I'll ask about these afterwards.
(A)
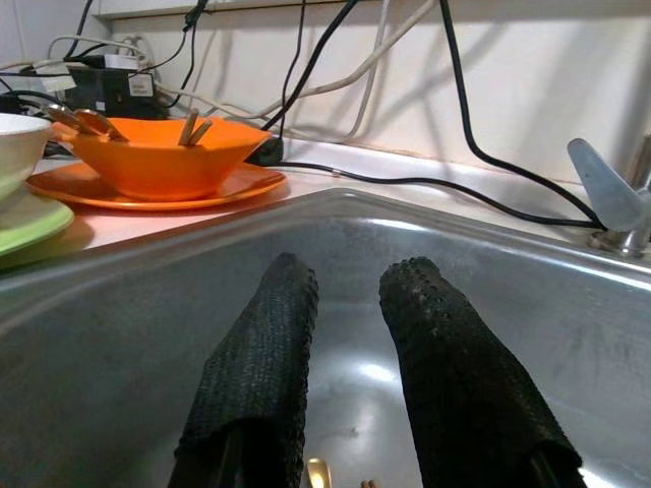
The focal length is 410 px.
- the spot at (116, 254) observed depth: 25.8 cm
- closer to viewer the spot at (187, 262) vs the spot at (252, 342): the spot at (252, 342)
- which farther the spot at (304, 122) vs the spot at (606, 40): the spot at (304, 122)
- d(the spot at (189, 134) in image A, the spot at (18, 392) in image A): 19.2 cm
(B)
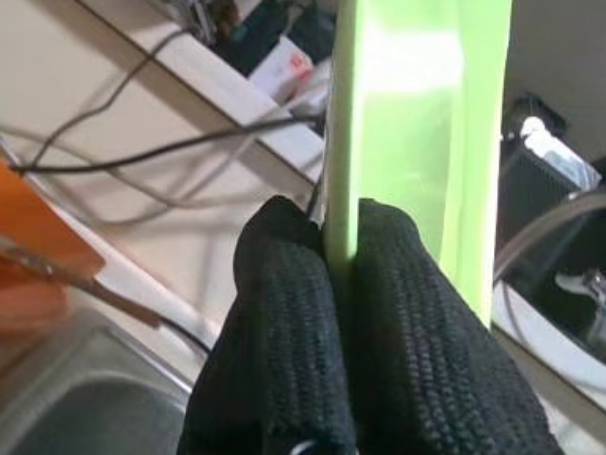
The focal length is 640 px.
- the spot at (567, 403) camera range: 63.2 cm
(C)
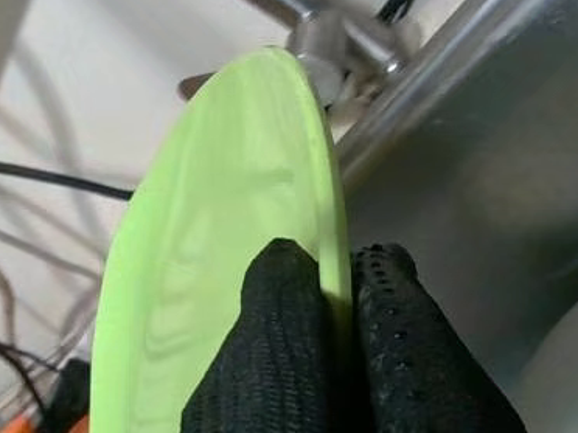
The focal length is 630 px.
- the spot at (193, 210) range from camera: 21.5 cm
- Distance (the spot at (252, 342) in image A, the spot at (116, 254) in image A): 22.6 cm
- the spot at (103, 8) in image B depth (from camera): 56.4 cm
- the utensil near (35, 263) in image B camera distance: 33.4 cm
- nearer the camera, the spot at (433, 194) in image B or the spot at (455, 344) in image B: the spot at (455, 344) in image B
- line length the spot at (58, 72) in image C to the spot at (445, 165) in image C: 24.6 cm
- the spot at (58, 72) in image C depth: 38.5 cm
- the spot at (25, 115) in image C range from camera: 40.6 cm
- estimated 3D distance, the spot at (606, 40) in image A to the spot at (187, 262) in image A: 38.3 cm
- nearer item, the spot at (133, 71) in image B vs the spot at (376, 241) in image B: the spot at (376, 241) in image B
